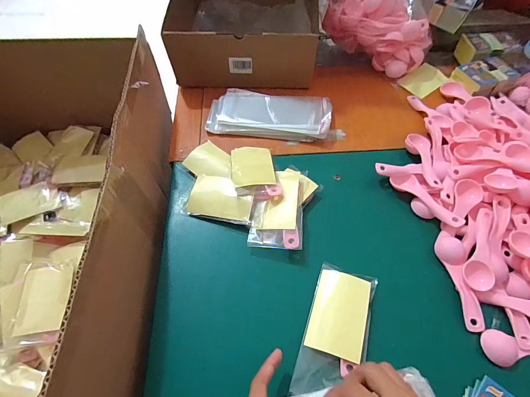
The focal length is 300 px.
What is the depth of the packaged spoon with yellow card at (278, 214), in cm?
40.9
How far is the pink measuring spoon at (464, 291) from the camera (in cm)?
36.4
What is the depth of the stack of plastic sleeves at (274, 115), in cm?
51.3
